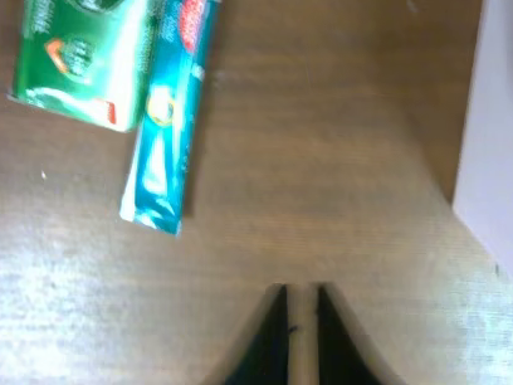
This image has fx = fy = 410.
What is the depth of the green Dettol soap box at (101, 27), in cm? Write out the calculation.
Actual span ≈ 5.4 cm
Edge pixels: (23, 20), (155, 33)
Apparent span = sqrt((155 - 23)^2 + (33 - 20)^2) = 133 px
Distance from the camera = focal length * actual span / apparent span = 410 * 5.4 / 133 = 16.6 cm
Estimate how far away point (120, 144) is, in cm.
21.8
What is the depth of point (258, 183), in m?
0.223
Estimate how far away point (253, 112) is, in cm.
21.3
